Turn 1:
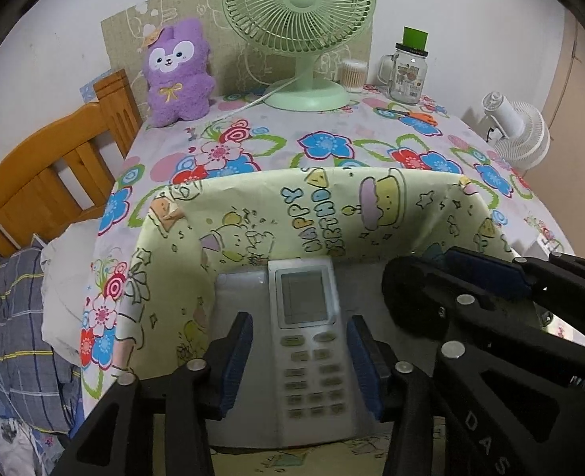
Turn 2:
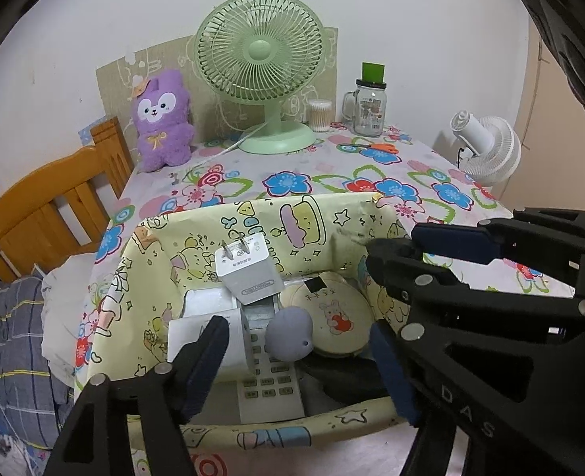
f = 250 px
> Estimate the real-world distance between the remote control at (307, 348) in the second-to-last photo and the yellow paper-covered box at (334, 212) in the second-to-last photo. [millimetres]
83 mm
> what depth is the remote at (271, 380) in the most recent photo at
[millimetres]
146 mm
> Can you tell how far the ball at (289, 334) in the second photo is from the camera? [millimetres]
148 mm
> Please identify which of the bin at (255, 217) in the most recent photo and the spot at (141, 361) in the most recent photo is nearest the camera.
the spot at (141, 361) in the most recent photo
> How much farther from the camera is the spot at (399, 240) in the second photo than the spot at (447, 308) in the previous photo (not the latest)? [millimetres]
65 mm
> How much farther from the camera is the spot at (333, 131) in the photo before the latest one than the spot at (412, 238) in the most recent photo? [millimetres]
204 mm
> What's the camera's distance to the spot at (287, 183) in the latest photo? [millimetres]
377 mm
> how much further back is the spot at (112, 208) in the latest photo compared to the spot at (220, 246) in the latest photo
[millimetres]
368 mm
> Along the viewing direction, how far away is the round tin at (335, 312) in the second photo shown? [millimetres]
188 mm
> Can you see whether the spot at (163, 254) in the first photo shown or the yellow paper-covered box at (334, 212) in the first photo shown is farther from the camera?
the yellow paper-covered box at (334, 212) in the first photo shown
